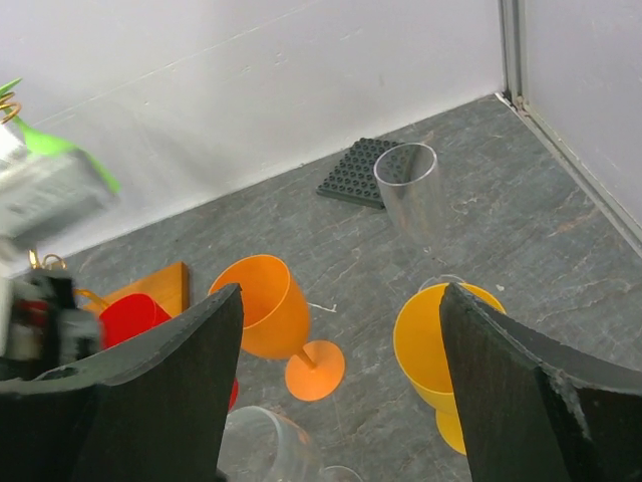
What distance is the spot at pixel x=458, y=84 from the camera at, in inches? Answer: Approx. 29.2 in
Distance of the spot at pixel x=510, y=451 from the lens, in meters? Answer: Approx. 0.085 m
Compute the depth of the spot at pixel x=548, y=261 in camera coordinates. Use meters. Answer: Approx. 0.484 m
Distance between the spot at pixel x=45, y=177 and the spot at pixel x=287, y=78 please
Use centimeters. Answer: Approx. 60.5 cm
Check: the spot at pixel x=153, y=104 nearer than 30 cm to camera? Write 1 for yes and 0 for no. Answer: 0
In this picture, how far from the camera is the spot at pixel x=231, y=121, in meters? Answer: Approx. 0.753 m
